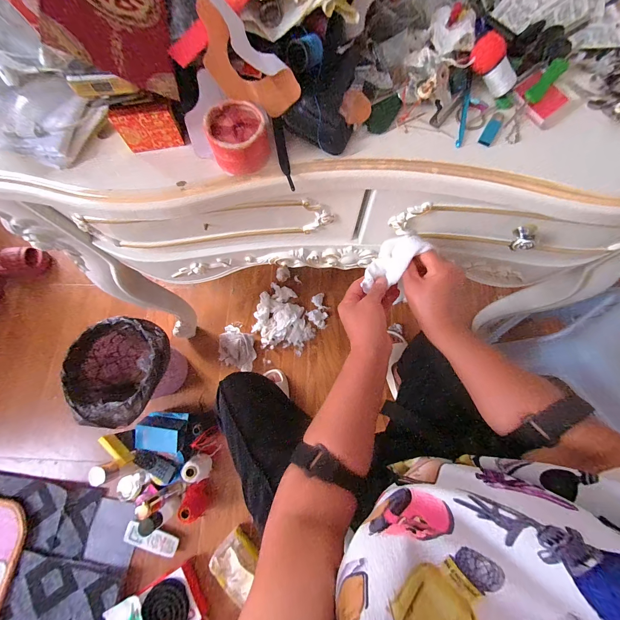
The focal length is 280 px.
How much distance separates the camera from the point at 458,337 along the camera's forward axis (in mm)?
319

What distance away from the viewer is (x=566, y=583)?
143 mm

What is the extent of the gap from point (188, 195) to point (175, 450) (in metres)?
0.803

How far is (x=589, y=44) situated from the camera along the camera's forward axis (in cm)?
29.9

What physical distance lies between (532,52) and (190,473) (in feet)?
3.565

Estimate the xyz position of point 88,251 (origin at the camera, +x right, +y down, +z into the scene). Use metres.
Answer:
(-0.367, -0.097, 0.461)

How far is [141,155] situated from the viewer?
28.1 cm

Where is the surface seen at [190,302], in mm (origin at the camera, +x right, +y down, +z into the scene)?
(-444, -26, 1037)

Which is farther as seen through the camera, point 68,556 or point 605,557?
point 68,556

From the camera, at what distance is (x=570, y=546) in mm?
149

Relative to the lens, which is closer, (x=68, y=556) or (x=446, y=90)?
(x=446, y=90)

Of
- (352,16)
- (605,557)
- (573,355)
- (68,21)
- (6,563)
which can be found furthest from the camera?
(6,563)

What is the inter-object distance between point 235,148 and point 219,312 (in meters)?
0.877

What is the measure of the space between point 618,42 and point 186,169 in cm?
47.7

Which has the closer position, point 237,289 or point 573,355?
point 573,355

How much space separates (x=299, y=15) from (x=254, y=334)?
837mm

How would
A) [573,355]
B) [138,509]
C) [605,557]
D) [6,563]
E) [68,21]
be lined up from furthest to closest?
[6,563], [138,509], [573,355], [68,21], [605,557]

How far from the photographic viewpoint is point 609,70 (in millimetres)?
294

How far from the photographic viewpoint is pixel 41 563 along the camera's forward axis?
2.762 ft

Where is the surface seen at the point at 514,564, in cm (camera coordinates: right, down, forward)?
(11.8, 14.6, 16.0)

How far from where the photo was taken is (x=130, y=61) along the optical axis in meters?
0.227

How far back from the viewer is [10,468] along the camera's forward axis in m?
0.907

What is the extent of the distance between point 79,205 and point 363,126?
29.6 cm
